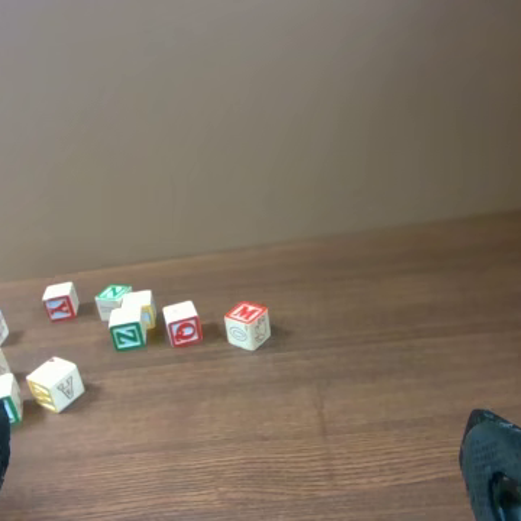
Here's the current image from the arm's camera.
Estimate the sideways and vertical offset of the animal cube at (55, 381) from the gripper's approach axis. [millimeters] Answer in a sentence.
The alignment correction needed for the animal cube at (55, 381) in the gripper's frame is 148 mm left and 178 mm down.
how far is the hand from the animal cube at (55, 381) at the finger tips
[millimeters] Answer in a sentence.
The distance from the fingertips to the animal cube at (55, 381) is 328 mm.
